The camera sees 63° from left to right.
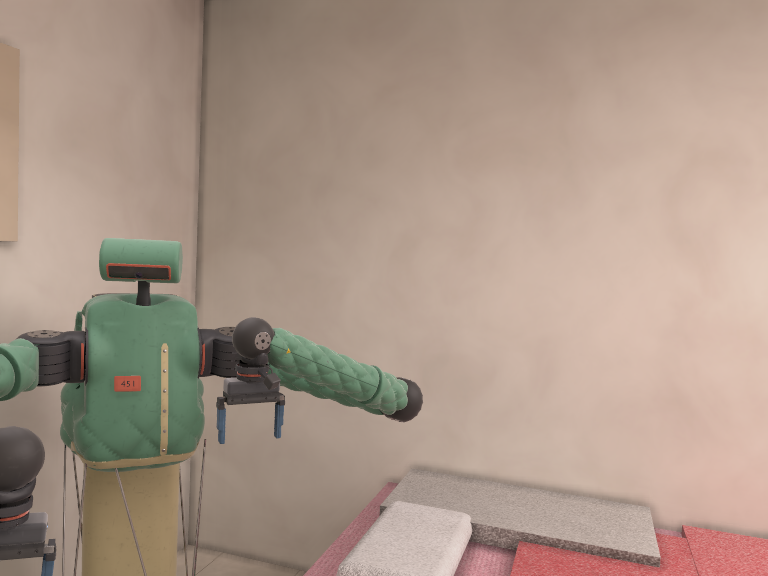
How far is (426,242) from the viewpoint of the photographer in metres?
2.619

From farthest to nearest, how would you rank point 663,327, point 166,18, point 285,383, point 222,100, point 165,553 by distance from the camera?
point 222,100 > point 166,18 > point 663,327 > point 165,553 > point 285,383

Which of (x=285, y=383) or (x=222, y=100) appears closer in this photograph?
(x=285, y=383)

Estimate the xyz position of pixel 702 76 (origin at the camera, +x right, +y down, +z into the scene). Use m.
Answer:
(1.145, -0.760, 2.268)

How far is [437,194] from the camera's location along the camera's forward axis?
2595 millimetres

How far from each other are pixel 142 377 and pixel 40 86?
1110mm

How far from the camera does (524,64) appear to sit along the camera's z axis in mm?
2461

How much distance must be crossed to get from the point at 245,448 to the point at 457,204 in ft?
4.880

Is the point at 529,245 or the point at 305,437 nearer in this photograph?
the point at 529,245

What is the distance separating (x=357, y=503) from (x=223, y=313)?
105.5 cm

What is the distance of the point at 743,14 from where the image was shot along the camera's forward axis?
2218 millimetres

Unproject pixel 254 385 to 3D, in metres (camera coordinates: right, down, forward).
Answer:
(-0.271, 0.204, 1.321)

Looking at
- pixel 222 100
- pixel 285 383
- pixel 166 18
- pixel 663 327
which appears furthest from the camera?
pixel 222 100

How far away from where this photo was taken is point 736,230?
2.258 meters

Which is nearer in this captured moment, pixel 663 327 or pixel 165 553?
pixel 165 553

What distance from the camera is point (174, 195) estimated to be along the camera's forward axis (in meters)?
2.789

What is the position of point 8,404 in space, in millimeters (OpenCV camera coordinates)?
(-1223, 380, 2056)

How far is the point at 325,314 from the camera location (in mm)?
2779

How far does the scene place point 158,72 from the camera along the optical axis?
8.642 ft

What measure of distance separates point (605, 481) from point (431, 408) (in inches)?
28.77

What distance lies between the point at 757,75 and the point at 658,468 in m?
1.461

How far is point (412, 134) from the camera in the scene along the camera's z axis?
261.6cm

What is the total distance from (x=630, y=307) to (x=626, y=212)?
1.174 feet
